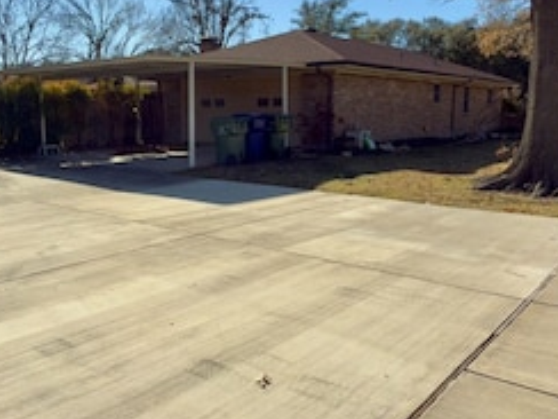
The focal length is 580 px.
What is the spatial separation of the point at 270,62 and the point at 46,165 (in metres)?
6.03

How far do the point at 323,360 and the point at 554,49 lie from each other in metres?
8.30

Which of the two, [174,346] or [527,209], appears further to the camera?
[527,209]

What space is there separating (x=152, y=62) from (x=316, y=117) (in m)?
5.82

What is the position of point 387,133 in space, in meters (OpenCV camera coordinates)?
(3.34, -2.45, 18.69)

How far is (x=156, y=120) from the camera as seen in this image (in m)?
19.4

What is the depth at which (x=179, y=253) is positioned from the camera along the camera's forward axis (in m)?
5.65

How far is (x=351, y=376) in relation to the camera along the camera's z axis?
322 centimetres

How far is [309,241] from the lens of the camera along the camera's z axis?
20.5 ft

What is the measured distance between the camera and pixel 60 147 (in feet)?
54.4

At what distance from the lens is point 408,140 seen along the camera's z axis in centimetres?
1977

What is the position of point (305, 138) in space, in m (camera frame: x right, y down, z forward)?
(0.65, -2.04, 16.40)

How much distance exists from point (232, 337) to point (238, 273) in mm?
1368

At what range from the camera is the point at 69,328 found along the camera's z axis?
12.2ft

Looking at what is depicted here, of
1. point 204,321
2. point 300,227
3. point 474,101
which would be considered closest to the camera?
point 204,321

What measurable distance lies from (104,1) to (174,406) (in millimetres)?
34919

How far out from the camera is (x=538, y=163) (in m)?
9.91

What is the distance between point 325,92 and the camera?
1597 cm

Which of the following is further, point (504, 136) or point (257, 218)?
point (504, 136)

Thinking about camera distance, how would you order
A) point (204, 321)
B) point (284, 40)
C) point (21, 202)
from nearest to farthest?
point (204, 321) → point (21, 202) → point (284, 40)

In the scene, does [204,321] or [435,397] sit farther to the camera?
[204,321]

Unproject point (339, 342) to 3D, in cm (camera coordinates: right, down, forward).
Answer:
(35, 81, 367)

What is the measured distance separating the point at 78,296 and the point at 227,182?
6651mm
